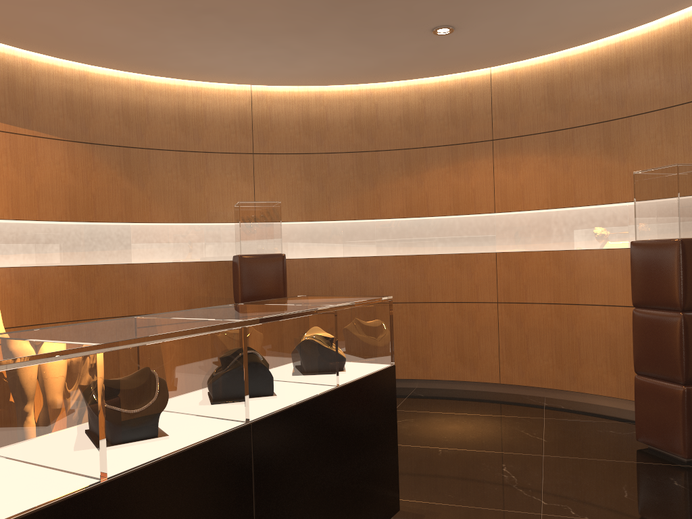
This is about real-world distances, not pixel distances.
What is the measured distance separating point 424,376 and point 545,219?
2.07 m

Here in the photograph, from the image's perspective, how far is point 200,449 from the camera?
76.6 inches

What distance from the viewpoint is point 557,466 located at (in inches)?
158

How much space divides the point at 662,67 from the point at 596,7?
866 millimetres

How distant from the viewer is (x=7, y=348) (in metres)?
1.60

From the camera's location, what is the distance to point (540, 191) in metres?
5.87

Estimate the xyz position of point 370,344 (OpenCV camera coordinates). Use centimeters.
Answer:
(12, 43, 303)

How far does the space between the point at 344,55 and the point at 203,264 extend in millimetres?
2556

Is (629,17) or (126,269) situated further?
(126,269)

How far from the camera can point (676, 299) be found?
13.1 feet

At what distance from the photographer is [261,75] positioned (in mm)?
6059

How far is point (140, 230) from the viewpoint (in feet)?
19.6

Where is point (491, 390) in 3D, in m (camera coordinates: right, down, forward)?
(1.52, 1.37, 6.24)

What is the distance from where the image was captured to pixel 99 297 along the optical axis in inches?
225

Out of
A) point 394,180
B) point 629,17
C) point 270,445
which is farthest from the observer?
point 394,180

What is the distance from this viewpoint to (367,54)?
218 inches

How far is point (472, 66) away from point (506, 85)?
40 centimetres

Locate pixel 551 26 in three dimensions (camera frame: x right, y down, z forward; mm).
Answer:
(1702, -1938, 4973)

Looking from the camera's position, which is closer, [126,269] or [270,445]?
[270,445]

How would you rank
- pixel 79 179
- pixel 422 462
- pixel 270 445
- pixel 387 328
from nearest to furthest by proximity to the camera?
1. pixel 270 445
2. pixel 387 328
3. pixel 422 462
4. pixel 79 179

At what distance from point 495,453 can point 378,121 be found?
3.73 metres

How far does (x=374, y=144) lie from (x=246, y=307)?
4.12 m

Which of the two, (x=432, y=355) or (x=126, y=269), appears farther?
(x=432, y=355)
